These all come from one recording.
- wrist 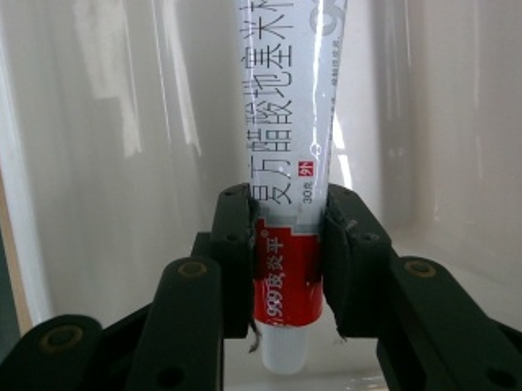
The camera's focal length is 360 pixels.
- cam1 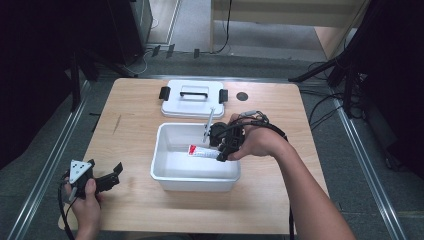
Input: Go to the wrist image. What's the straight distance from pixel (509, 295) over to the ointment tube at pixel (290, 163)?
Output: Approximately 22.2 centimetres.
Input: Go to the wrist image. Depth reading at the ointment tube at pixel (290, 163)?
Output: Maybe 8.7 centimetres.
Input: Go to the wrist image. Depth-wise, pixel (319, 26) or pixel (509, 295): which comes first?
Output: It's pixel (319, 26).
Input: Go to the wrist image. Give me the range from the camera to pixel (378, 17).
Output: It's 20.8 centimetres away.
